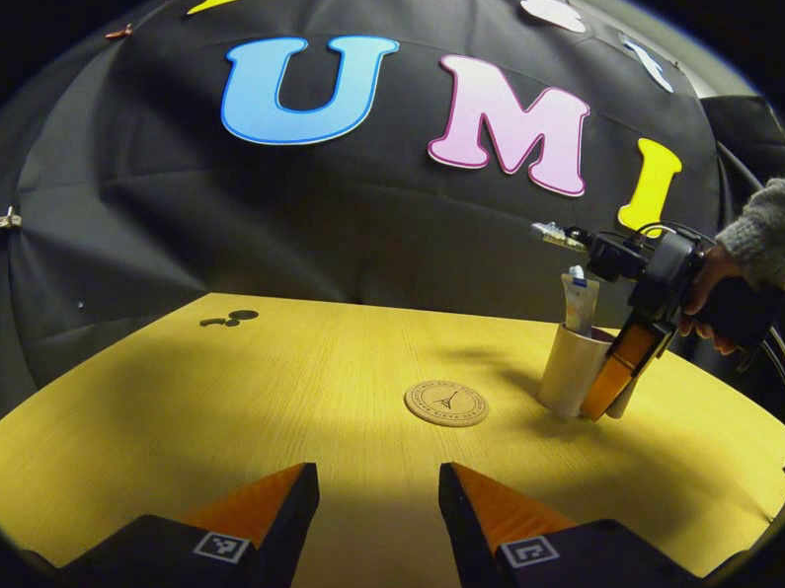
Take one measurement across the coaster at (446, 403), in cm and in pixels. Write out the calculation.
Physical span ≈ 9.0 cm
Edge pixels: (404, 398), (488, 409)
Span in the image = √((488 - 404)² + (409 - 398)²) = 85 px
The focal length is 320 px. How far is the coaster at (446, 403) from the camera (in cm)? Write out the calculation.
Distance = focal length · physical span / span in the image = 320 · 9.0 / 85 = 33.9 cm
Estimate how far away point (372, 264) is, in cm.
63.9
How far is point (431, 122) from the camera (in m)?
0.469
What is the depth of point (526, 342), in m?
0.540
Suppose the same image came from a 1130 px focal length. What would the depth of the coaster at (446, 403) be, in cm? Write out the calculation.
Distance = focal length · physical span / span in the image = 1130 · 9.0 / 85 = 119.6 cm
